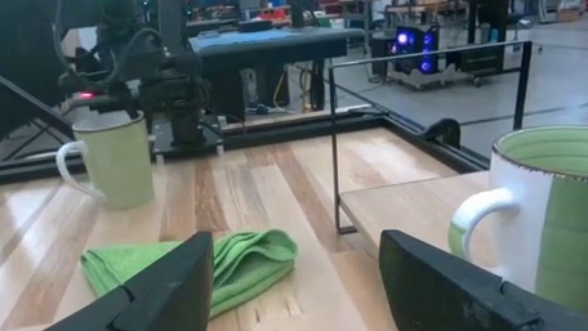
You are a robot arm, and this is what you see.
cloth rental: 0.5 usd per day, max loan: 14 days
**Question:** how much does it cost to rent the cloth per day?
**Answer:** it costs 0.5 usd per day.

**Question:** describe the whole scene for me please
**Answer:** two dark gripper fingers reach over a wooden tabletop with a crumpled green cloth on it. there's a green and white mug on the left near a black robot arm, and another on a raised wooden shelf at the right. behind the table is a workshop with benches, equipment and a computer glowing blue and purple.

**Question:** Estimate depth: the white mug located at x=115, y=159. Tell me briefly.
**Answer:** Around 54.9 cm.

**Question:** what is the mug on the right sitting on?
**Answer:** it's on a raised wooden shelf with a thin dark metal frame.

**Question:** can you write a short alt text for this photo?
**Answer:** a robot gripper's view of a wooden table with two mugs and a crumpled cloth in a workshop.

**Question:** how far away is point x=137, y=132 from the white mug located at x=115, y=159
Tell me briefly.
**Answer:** It comes to 4.7 cm.

